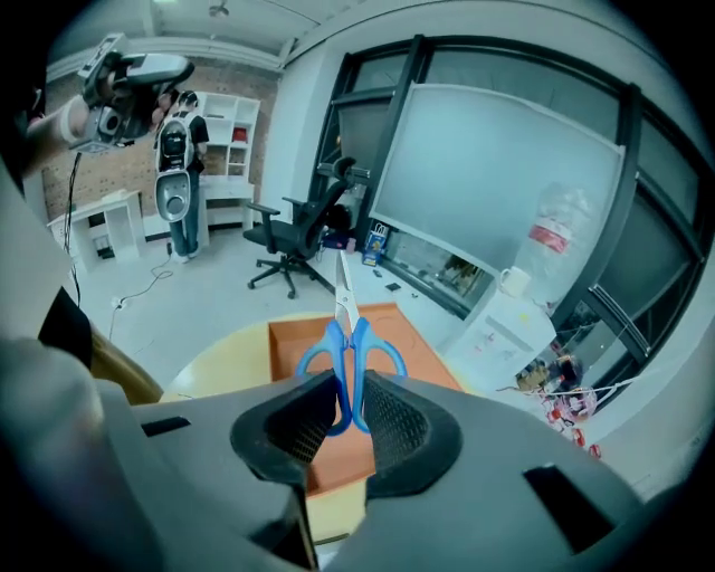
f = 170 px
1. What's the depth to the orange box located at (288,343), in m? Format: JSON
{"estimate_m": 0.29}
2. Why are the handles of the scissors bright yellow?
The scissors' handles are actually blue, not yellow.
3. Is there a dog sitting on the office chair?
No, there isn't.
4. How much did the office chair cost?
The photo can't tell us what the chair cost.
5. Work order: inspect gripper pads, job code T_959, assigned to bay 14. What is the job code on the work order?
The job code on the work order is T_959.
